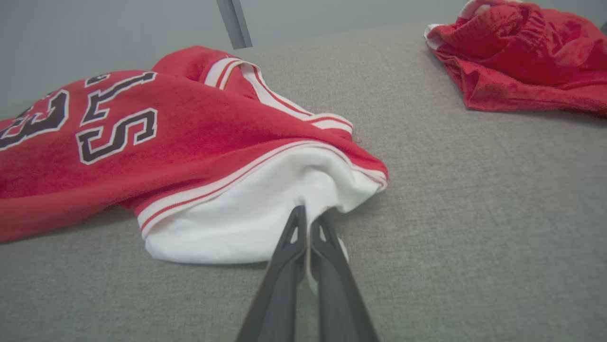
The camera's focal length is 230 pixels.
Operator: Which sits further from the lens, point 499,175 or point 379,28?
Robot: point 379,28
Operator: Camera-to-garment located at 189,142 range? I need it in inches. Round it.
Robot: 6
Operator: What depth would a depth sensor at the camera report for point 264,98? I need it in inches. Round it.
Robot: 8
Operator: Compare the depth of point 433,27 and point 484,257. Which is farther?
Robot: point 433,27
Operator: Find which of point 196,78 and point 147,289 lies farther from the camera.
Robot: point 196,78
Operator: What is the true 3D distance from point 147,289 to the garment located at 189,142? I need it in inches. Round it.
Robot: 4
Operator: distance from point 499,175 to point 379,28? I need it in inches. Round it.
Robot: 11
